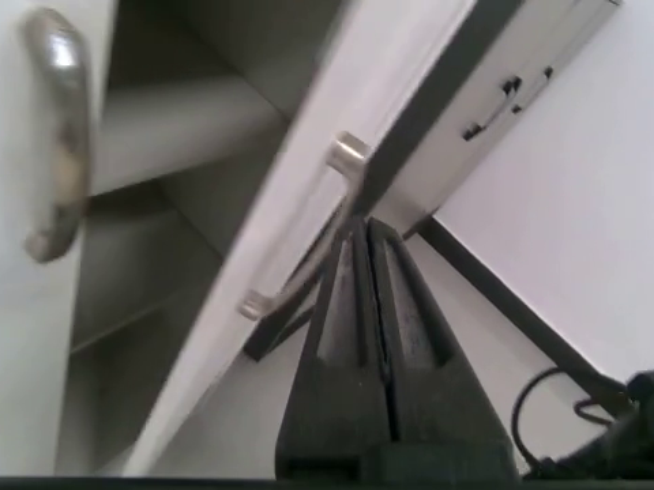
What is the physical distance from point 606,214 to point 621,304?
230 mm

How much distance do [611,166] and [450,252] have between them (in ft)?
1.450

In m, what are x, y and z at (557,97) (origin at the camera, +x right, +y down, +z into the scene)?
(0.526, -0.337, 0.992)

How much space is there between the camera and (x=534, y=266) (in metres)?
1.134

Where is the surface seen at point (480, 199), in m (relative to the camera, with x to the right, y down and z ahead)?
(0.402, -0.120, 1.149)

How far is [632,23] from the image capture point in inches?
34.30

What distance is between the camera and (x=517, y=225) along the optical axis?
1126 mm

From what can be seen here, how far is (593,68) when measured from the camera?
947mm

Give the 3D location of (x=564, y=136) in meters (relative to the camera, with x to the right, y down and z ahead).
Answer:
(0.560, -0.256, 1.027)

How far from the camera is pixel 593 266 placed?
1.076m

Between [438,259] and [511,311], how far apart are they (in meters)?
0.244

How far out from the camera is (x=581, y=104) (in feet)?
3.232

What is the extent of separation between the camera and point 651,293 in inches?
40.05

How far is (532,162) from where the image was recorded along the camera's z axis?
1.063 meters

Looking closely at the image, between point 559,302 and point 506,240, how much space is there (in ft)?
0.694

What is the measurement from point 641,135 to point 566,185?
181 mm

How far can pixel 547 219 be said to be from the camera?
109.0cm
